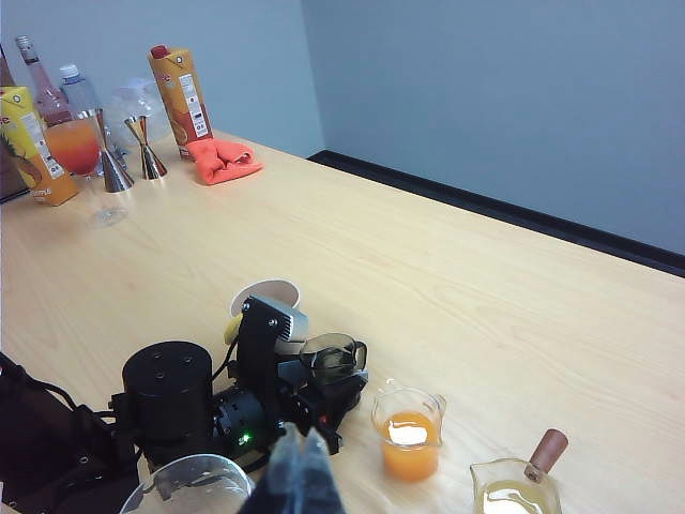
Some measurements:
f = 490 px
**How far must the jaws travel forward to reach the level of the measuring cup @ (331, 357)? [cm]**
30.0 cm

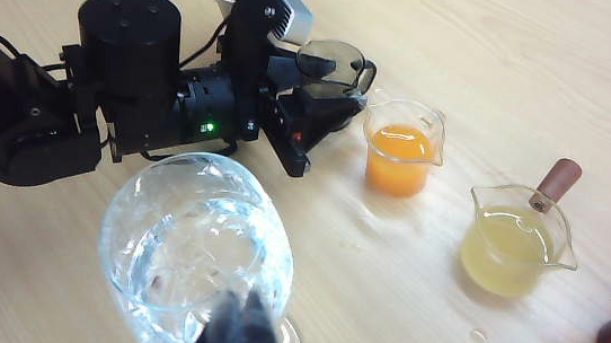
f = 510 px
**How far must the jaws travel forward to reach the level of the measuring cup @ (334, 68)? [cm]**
32.5 cm

